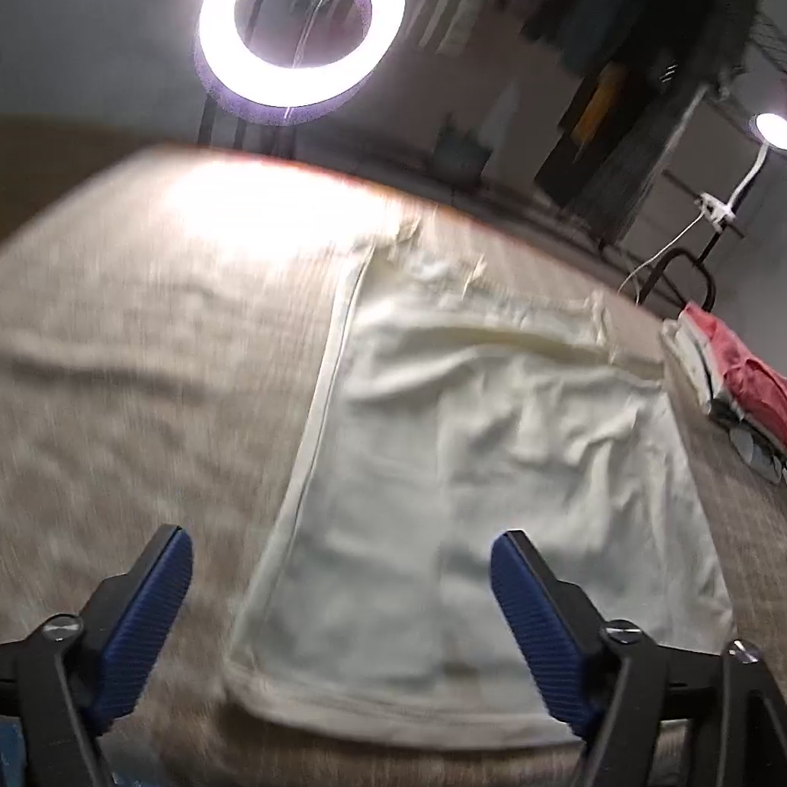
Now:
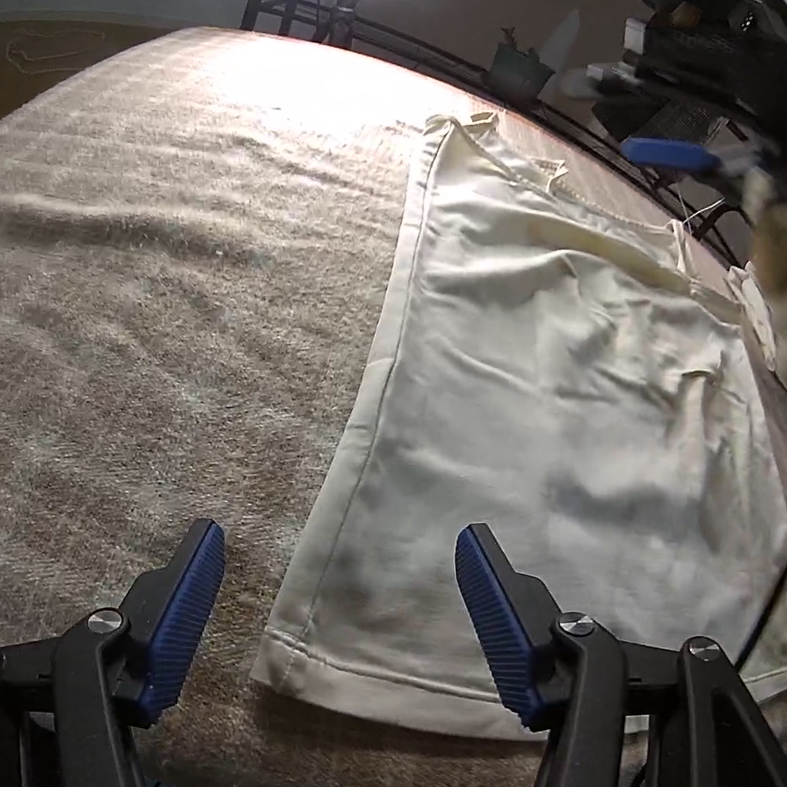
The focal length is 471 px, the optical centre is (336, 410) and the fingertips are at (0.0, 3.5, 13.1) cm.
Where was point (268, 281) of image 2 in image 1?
[217, 412]
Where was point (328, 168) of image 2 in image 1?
[267, 299]
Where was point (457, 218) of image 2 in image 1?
[372, 338]
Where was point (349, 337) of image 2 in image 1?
[279, 454]
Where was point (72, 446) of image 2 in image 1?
[82, 544]
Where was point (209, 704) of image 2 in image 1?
[185, 717]
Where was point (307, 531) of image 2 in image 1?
[248, 597]
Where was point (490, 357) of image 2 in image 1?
[394, 460]
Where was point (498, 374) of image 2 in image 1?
[399, 474]
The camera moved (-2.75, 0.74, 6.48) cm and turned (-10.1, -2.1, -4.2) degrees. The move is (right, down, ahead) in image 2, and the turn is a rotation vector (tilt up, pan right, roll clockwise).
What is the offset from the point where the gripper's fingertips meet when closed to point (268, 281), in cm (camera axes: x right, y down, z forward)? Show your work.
Same point in image 1: (217, 412)
Lens distortion: too large to triangulate
Estimated depth ≈ 19.8 cm
Right of the camera ≈ -3.0 cm
Down from the camera ≈ -5.6 cm
From the fingertips = (right, down, depth) - fingertips = (-3.0, -5.6, 19.8) - (0.0, 3.5, 13.1) = (-3.0, -9.1, 6.7) cm
Would closing now pinch that exact spot? no
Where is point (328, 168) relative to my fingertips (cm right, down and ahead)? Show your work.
Same point in image 1: (267, 299)
Lens distortion: too large to triangulate
Estimated depth ≈ 26.3 cm
Right of the camera ≈ -0.5 cm
Down from the camera ≈ -15.0 cm
From the fingertips = (right, down, depth) - fingertips = (-0.5, -15.0, 26.3) - (0.0, 3.5, 13.1) = (-0.5, -18.5, 13.2) cm
Would closing now pinch that exact spot? no
